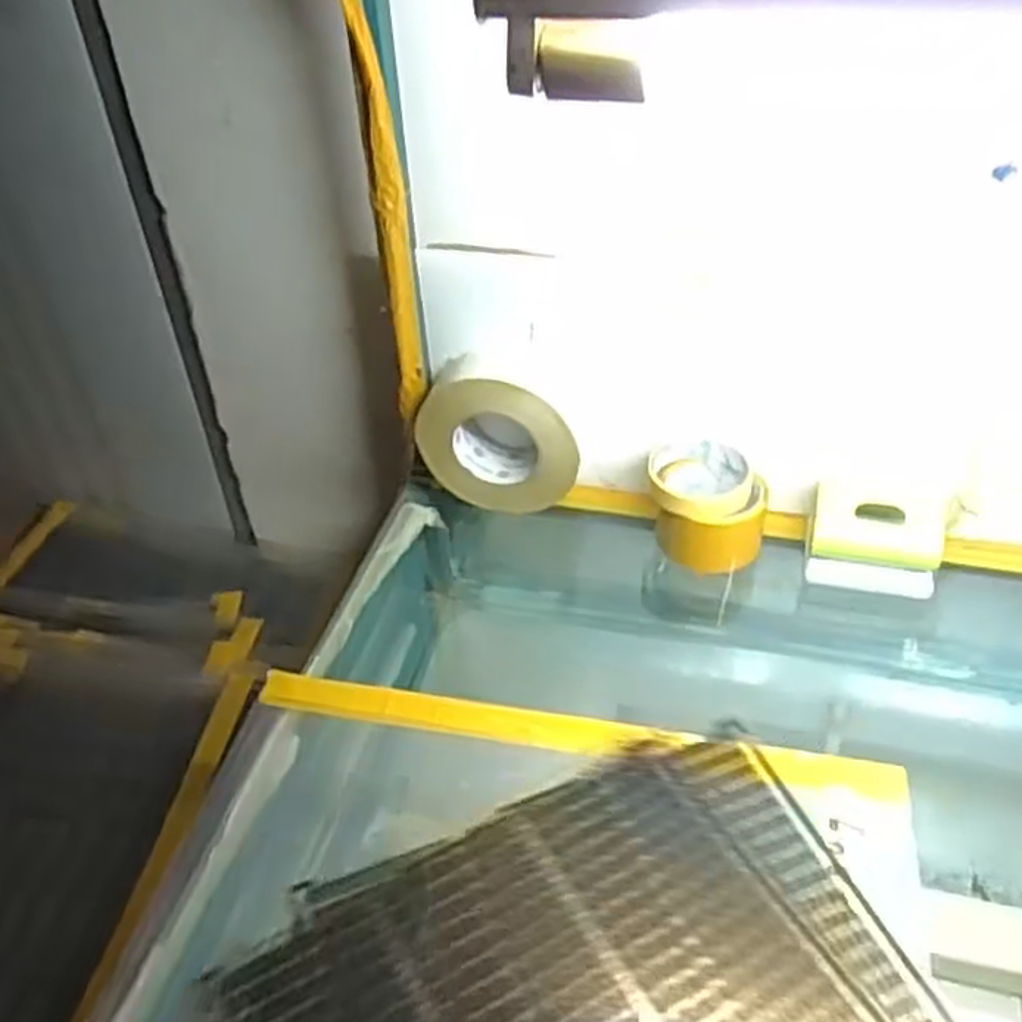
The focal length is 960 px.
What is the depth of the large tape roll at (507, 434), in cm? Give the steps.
Edges: (413, 438), (576, 438)
True span ≈ 14.4 cm
Span in pixels = 576 - 413 = 163 px
Distance from the camera = focal length × true span / span in pixels = 960 × 14.4 / 163 = 84.8 cm
